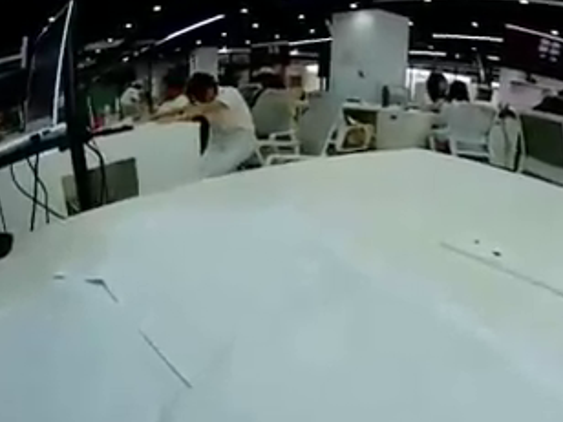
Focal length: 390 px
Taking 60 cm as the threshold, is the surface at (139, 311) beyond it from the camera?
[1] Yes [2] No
2
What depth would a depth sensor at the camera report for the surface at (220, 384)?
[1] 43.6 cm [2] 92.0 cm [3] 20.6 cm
3
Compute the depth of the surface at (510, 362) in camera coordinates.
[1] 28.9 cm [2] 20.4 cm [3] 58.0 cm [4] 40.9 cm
2
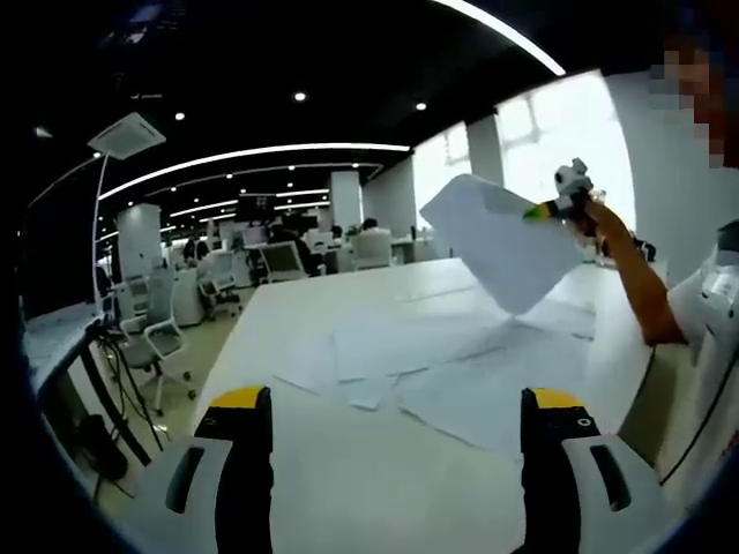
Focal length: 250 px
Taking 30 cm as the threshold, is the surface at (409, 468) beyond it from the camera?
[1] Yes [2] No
2
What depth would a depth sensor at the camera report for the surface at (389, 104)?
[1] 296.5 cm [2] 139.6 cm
1
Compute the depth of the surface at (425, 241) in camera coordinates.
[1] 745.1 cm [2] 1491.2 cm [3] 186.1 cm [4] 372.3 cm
4
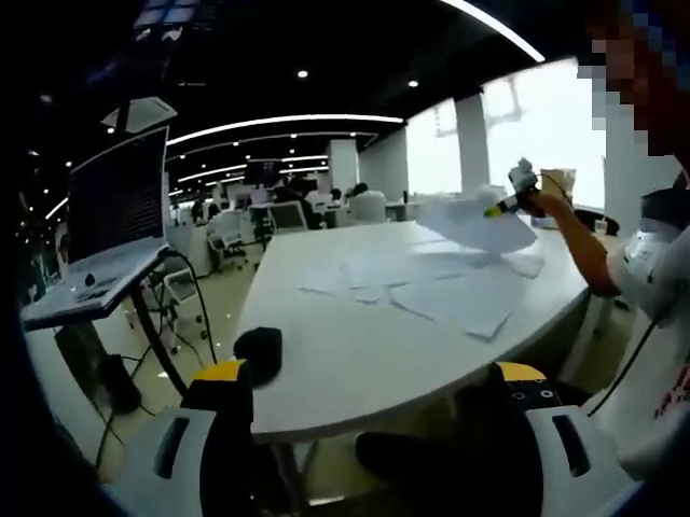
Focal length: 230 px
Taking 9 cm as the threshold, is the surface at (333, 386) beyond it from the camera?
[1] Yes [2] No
1
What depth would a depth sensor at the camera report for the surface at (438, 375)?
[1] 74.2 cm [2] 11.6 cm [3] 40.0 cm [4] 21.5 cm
4
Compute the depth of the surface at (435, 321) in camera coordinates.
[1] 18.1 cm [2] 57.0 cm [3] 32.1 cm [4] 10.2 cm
3
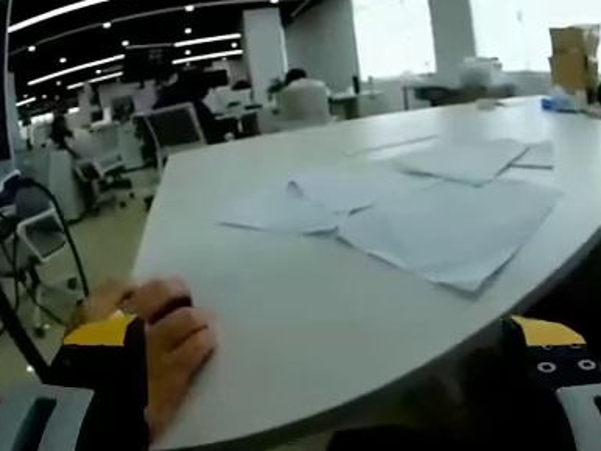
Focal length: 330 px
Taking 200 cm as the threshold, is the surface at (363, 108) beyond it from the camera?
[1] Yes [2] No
1
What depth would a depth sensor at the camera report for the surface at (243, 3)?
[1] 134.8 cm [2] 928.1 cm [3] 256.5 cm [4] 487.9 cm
4
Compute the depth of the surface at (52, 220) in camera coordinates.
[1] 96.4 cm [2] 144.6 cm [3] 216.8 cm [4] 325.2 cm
2
